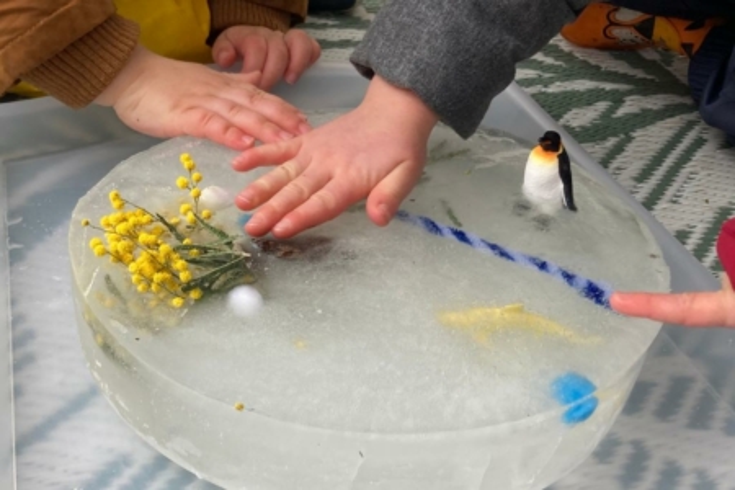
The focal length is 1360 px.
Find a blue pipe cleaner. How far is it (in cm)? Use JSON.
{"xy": [515, 257], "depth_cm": 72.5}
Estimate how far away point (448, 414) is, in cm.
63.3
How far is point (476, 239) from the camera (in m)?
0.737
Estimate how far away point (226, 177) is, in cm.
77.0
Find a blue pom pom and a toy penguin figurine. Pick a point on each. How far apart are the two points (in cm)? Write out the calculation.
Blue pom pom: pixel (575, 397), depth ≈ 64.7 cm
Toy penguin figurine: pixel (549, 175), depth ≈ 76.5 cm
Offset across the image ≈ 11.2 cm
Depth offset = 76.5 - 64.7 = 11.8 cm
Distance = √(offset across the image² + depth offset²) = √(11.2² + 11.8²) = 16.3 cm
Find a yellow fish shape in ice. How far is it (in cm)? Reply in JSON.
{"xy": [508, 322], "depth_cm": 68.1}
